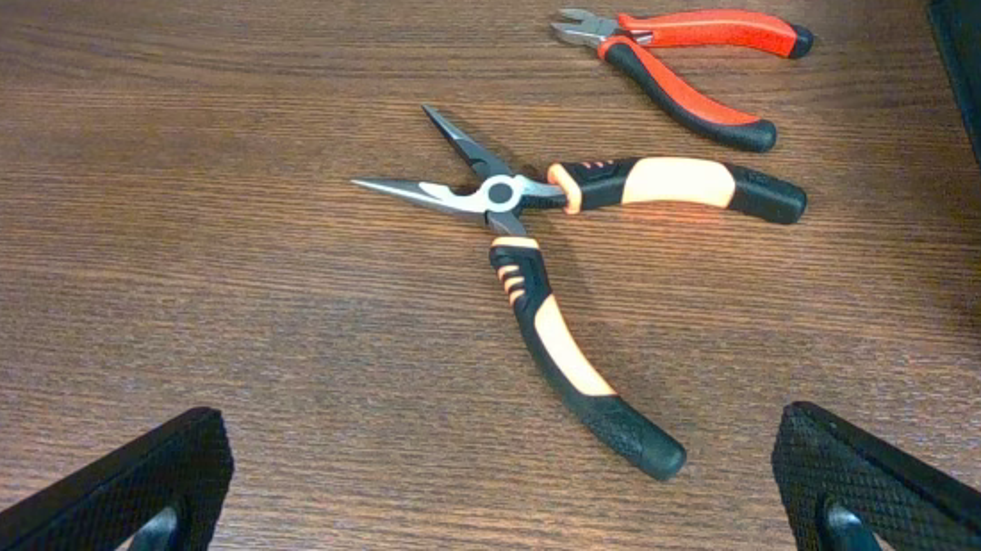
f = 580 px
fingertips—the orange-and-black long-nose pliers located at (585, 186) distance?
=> 128mm
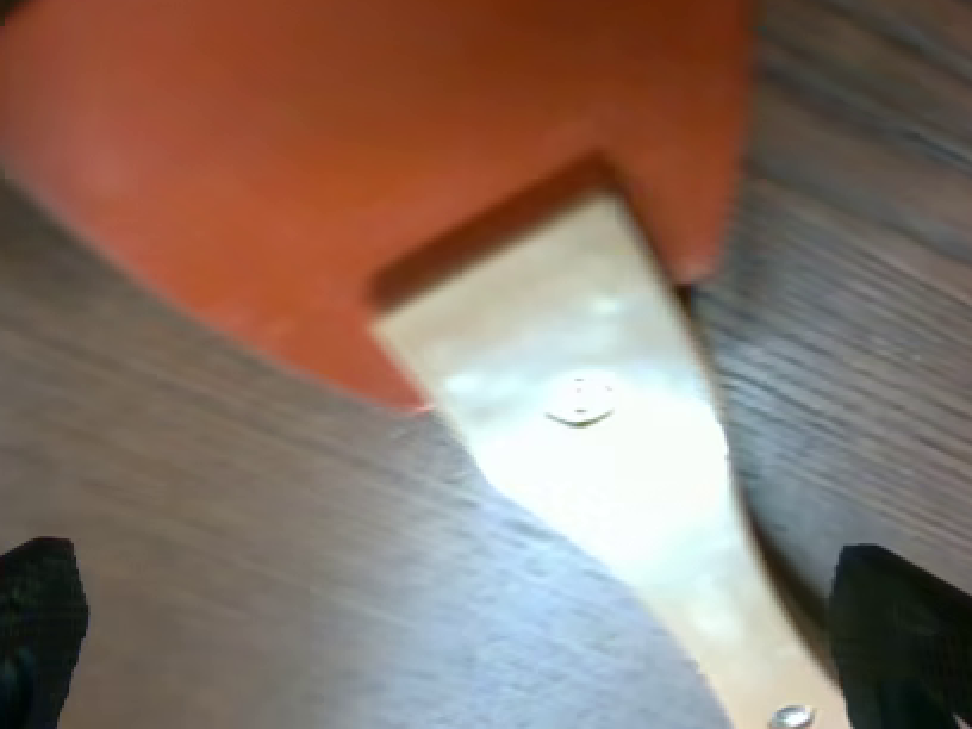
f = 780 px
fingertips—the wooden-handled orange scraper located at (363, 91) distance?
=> 60mm
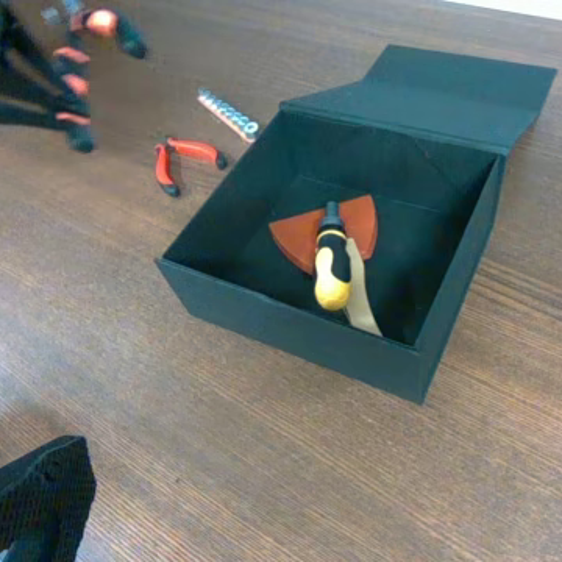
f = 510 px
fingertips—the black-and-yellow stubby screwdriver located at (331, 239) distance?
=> 305mm
